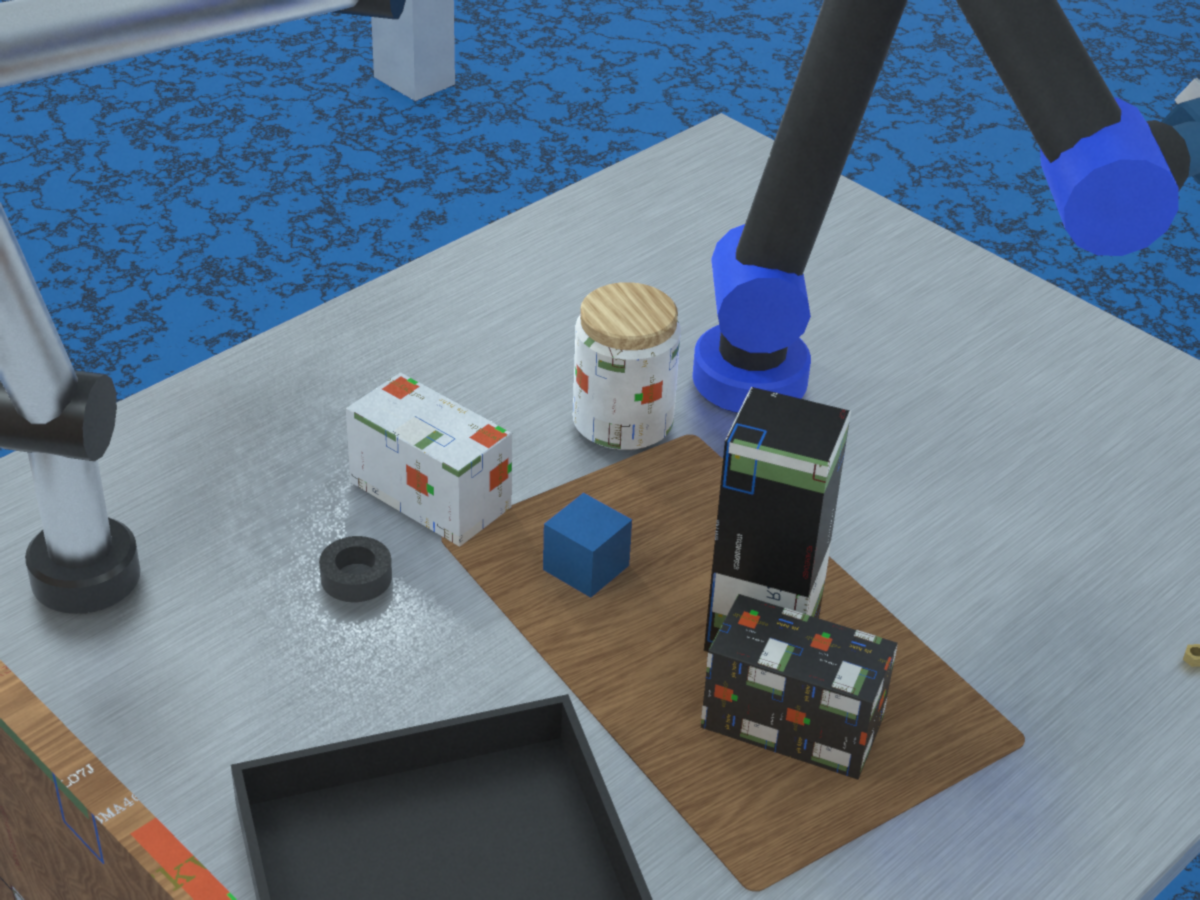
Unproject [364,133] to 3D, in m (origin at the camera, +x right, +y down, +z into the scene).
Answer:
(-0.474, -0.637, 3.783)

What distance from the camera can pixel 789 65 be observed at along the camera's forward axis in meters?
4.070

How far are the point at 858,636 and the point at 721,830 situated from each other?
169 mm

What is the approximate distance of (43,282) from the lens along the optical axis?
10.966ft

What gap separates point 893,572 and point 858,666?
0.700ft

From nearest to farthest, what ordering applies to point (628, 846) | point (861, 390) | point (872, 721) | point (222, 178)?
point (628, 846) → point (872, 721) → point (861, 390) → point (222, 178)

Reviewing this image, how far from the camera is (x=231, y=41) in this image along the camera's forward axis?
4.063 m

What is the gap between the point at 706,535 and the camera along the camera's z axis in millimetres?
1543

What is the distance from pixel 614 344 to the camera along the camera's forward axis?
61.08 inches

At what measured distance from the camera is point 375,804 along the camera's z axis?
1312mm

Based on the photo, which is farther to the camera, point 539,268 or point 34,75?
point 539,268

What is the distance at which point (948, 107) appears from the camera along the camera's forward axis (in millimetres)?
3952

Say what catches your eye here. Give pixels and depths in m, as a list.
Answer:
- block [587, 544]: 1.456 m

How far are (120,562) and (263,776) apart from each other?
0.809 feet

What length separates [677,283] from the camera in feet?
5.993

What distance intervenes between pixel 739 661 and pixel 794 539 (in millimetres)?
96

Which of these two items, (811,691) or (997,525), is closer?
(811,691)

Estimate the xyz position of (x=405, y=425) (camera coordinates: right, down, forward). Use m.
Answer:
(-0.156, -0.020, 1.512)
